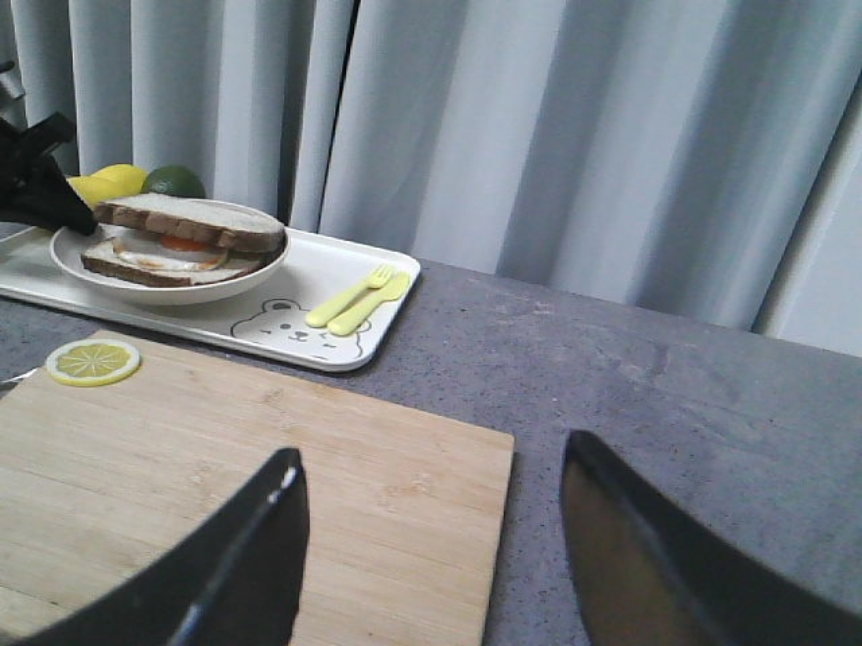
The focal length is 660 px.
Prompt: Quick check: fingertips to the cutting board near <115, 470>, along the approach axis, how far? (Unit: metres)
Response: 0.23 metres

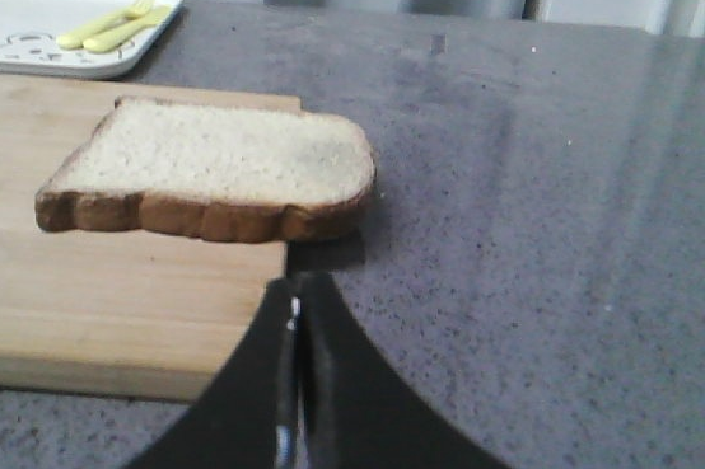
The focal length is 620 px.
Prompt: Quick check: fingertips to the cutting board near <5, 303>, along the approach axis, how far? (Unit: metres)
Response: 0.09 metres

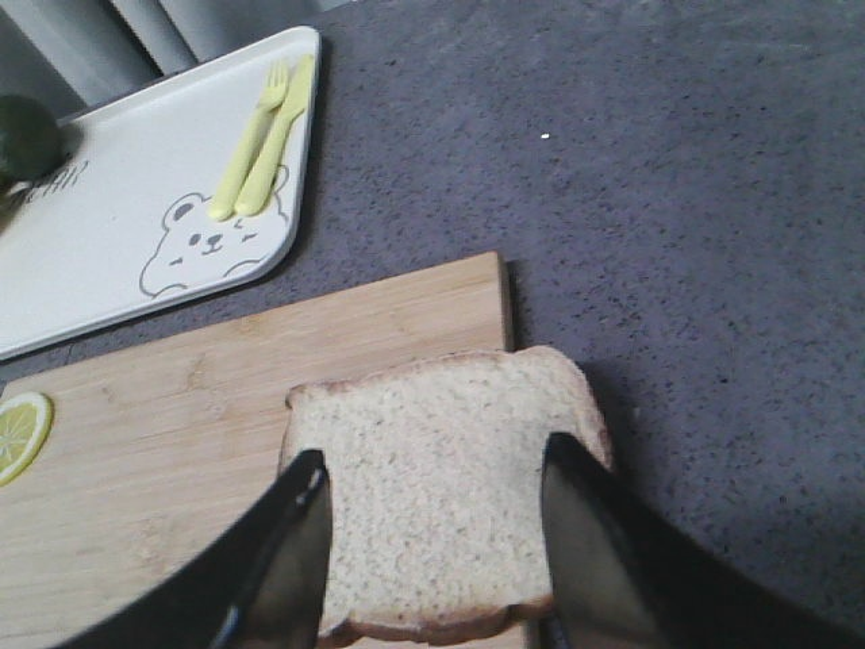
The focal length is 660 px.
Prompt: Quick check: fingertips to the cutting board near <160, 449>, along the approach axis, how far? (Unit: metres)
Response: 0.19 metres

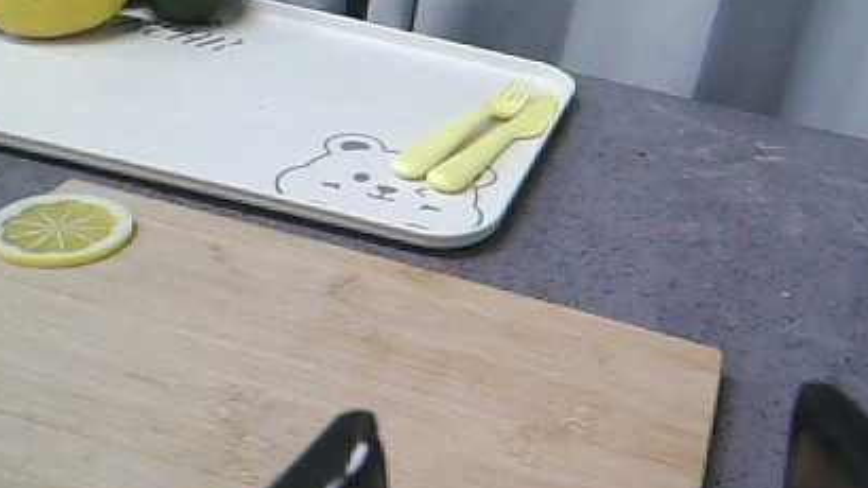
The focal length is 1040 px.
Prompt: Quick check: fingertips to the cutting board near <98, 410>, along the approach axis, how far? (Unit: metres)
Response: 0.23 metres

